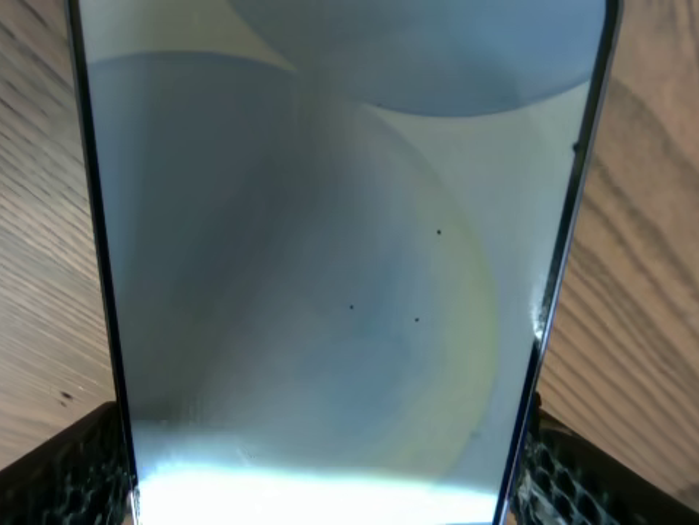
I'd like the distance from the camera to the spot at pixel (64,414).
a) 1.022 meters
b) 0.481 meters
c) 2.171 meters
d) 0.227 meters
-> d
Depth of the spot at pixel (40,340) from the viewer?
a) 0.853 meters
b) 0.401 meters
c) 0.189 meters
d) 1.812 meters
-> c
Find the distance between the spot at pixel (120,254) and the camera.
a) 0.051 meters
b) 0.074 meters
-> b
